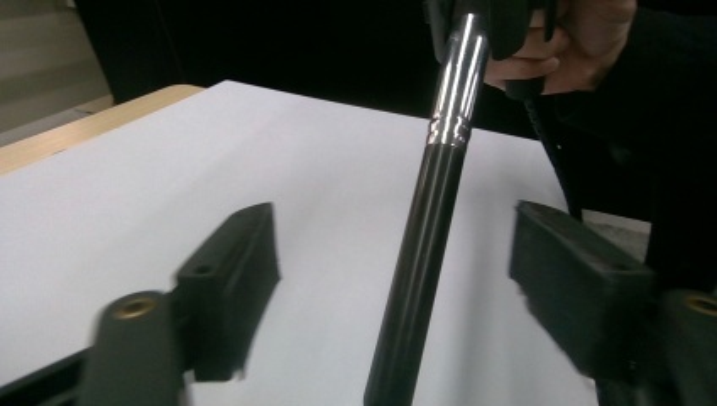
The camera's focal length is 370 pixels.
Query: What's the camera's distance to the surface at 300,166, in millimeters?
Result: Maybe 384 mm.
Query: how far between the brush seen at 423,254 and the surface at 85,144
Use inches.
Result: Somewhere around 17.2 in.
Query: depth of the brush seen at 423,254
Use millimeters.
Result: Looks like 94 mm.
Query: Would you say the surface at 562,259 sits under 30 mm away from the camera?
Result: No.
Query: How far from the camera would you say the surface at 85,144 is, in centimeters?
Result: Roughly 39.1 cm from the viewpoint.
